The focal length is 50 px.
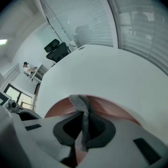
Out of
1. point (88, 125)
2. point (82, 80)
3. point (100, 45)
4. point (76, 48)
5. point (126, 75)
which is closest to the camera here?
point (88, 125)

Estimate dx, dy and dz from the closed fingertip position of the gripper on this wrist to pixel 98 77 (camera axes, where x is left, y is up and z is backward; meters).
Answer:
(-0.052, 0.079, -0.057)

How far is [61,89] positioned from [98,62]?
0.203m

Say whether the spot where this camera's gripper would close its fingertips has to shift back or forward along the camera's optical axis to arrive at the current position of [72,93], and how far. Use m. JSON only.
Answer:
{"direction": "forward", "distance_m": 0.066}

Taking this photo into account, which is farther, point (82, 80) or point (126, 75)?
point (82, 80)

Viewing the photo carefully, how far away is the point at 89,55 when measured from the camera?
280 millimetres

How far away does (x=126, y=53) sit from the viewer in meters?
0.164

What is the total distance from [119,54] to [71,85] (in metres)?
0.259

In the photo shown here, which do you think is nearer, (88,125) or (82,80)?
(88,125)

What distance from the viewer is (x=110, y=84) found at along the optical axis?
0.433 feet

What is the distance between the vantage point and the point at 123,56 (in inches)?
6.45

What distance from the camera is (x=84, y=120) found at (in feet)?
0.287

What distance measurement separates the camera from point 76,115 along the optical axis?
8.1cm

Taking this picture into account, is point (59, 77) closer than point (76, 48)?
Yes

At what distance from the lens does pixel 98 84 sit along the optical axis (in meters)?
0.149

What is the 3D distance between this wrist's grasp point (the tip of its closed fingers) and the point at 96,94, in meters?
0.056

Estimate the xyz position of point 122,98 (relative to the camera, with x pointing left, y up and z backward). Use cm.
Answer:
(-9.4, -3.4, -9.8)

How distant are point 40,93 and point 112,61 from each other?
47.9 cm

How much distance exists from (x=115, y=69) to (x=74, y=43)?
88.7 cm

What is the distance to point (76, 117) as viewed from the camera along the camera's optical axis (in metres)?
0.076

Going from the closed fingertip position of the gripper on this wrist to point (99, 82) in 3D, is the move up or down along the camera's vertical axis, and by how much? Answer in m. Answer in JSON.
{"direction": "up", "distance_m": 0.063}

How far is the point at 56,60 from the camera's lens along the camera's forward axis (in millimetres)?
1127

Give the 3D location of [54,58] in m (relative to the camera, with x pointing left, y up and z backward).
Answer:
(0.719, 0.625, -1.038)

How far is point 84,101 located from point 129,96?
111mm

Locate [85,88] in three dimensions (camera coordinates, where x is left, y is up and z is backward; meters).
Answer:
(-0.006, -0.017, -0.160)

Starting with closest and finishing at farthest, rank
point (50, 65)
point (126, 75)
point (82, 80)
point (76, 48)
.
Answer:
1. point (126, 75)
2. point (82, 80)
3. point (76, 48)
4. point (50, 65)

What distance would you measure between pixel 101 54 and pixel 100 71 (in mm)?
127
